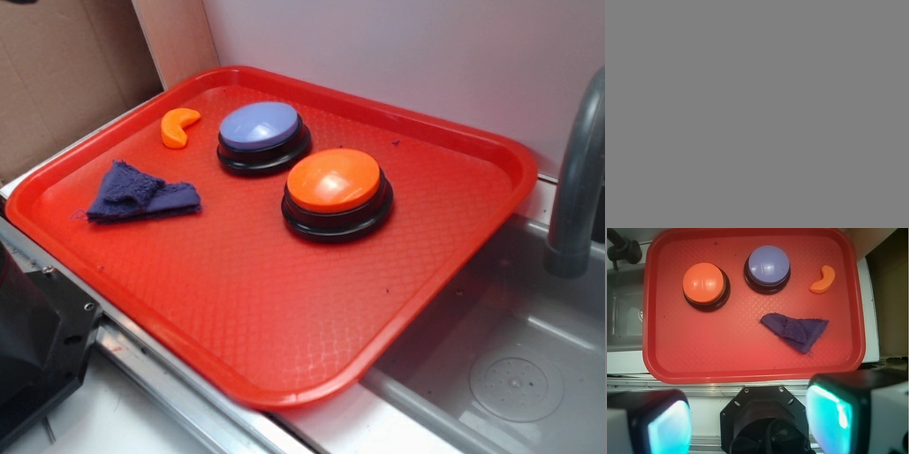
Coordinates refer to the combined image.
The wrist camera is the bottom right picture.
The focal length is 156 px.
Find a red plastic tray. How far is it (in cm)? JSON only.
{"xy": [725, 360], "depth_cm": 28.0}
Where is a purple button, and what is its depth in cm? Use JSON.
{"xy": [767, 265], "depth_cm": 25.0}
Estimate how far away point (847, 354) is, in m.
0.281
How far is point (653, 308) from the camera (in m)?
0.279
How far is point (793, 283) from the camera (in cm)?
28.5
